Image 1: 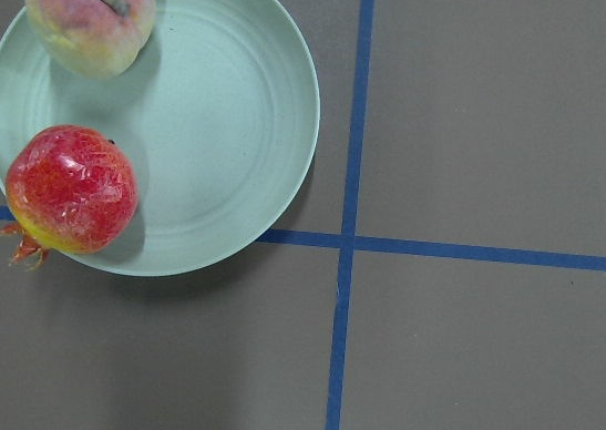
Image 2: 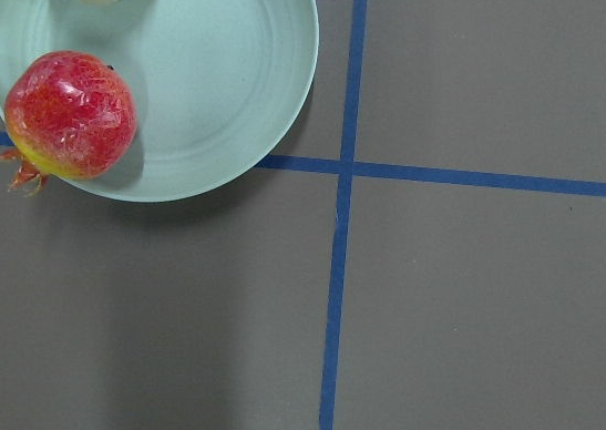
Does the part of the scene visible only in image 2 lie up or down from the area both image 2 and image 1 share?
Down.
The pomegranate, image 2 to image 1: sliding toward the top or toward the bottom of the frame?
Toward the bottom.
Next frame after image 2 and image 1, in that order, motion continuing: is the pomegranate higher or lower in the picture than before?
Lower.
